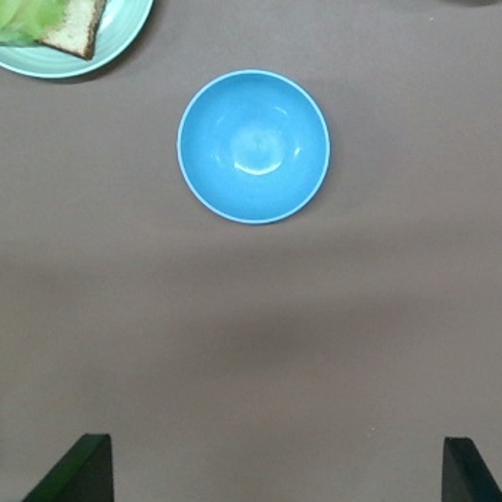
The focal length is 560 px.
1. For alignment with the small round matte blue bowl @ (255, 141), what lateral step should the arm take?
left by 4.8 centimetres
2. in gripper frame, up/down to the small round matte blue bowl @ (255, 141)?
up by 12.1 centimetres
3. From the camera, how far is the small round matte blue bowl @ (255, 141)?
~53.6 centimetres
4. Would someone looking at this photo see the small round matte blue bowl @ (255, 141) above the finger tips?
yes
